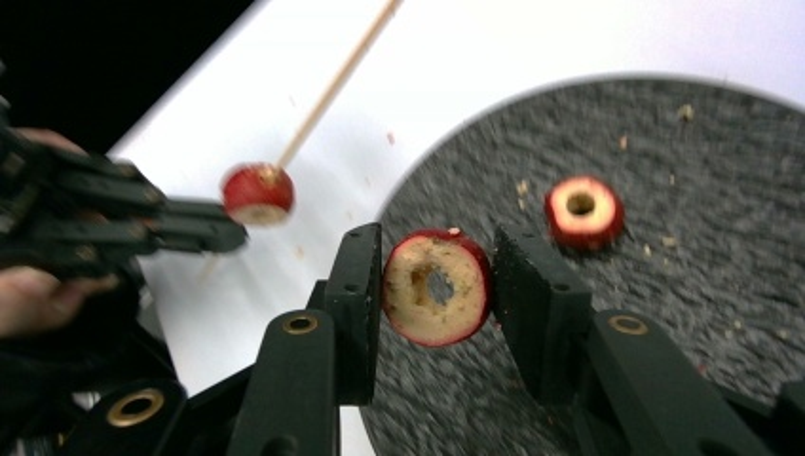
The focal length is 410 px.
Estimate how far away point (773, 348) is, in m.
0.136
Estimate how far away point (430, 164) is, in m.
0.215
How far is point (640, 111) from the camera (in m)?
0.179
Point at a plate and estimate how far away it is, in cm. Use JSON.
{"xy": [699, 301], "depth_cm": 15.2}
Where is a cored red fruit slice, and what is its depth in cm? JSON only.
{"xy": [418, 314], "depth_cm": 10.5}
